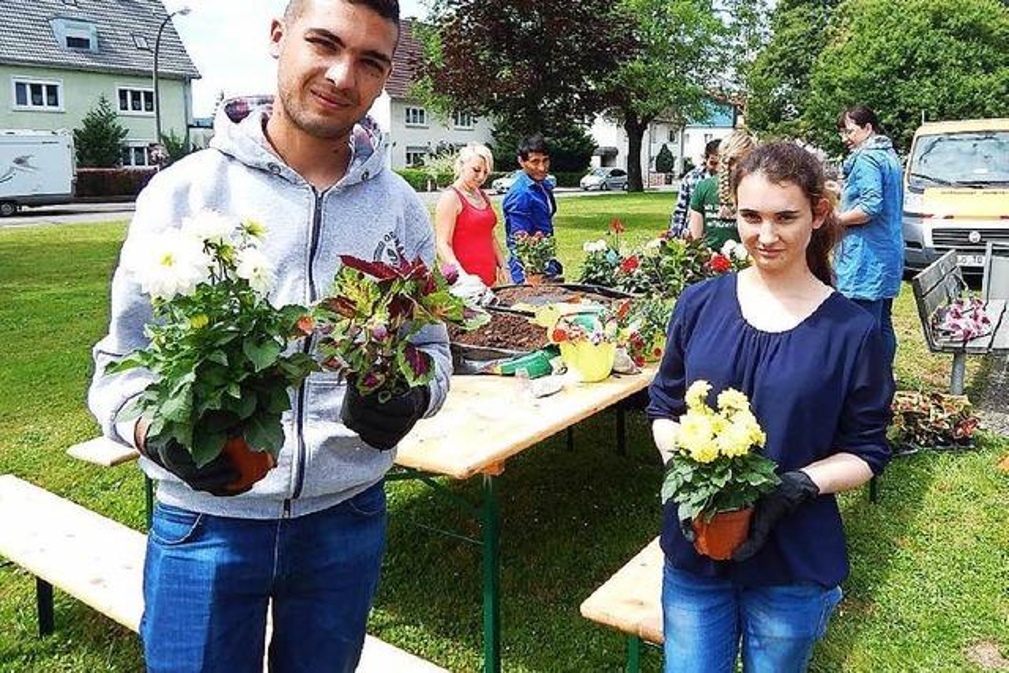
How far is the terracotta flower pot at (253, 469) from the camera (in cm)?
142.2
